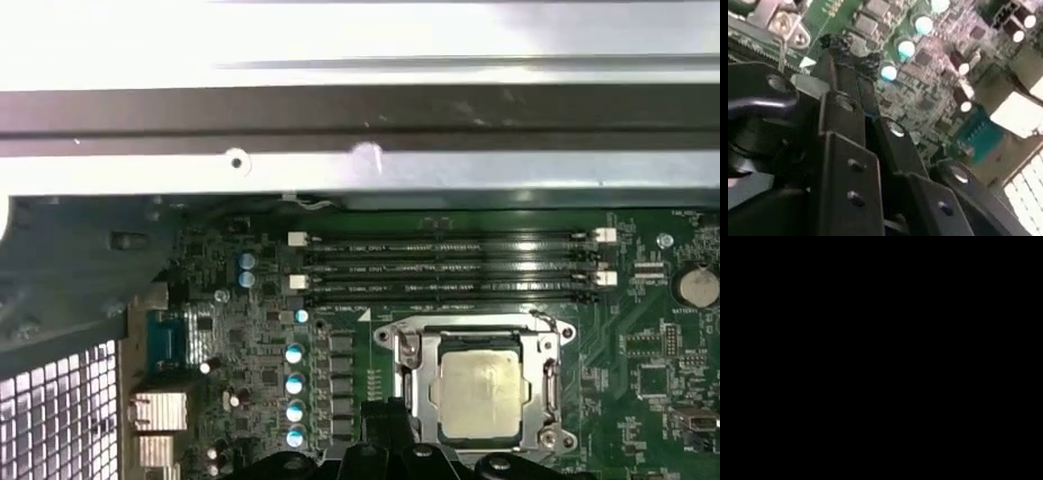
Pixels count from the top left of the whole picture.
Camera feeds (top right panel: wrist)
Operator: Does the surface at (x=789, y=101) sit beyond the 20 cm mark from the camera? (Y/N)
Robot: N
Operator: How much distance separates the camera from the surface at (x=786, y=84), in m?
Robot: Roughly 0.112 m.
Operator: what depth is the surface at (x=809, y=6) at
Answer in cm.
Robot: That's 20.9 cm.
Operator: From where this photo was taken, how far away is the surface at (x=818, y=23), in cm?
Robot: It's 21.5 cm away.
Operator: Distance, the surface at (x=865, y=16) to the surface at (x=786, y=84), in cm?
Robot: Just about 10.6 cm.
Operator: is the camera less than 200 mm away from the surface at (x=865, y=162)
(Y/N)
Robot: Y
